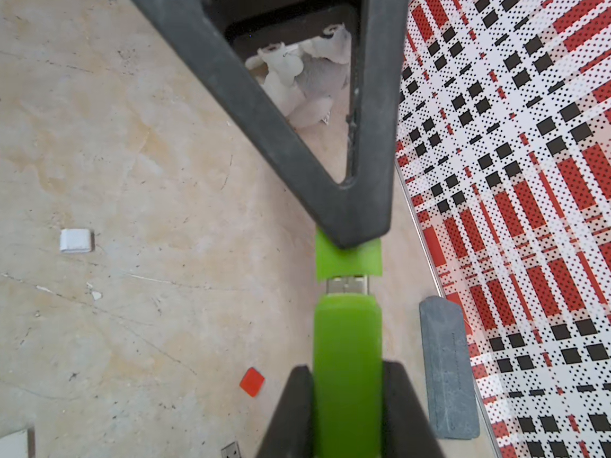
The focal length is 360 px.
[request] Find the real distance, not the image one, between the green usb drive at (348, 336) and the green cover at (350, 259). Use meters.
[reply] 0.018
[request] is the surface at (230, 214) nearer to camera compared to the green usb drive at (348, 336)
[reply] no
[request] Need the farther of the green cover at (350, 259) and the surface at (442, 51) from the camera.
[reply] surface at (442, 51)
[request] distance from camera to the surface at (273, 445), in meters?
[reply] 0.072
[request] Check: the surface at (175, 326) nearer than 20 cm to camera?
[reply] no
